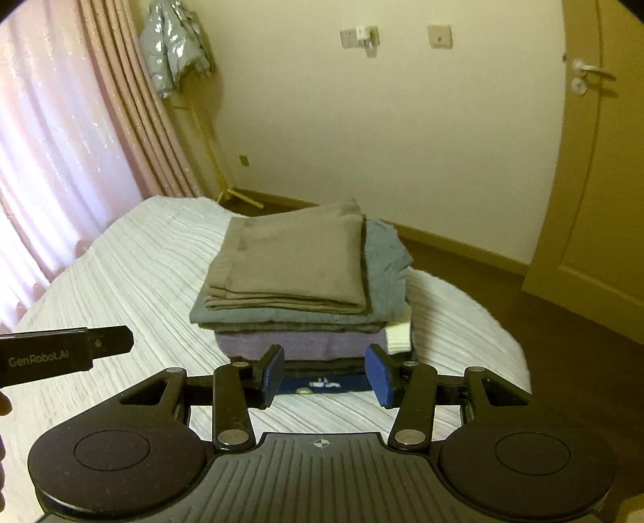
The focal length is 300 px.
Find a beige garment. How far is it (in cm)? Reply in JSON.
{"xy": [298, 260], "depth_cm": 38.8}
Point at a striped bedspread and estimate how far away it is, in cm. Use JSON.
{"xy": [139, 276], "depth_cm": 79.6}
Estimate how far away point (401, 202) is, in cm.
144.5
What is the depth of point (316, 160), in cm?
157.1
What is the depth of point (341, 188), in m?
1.601
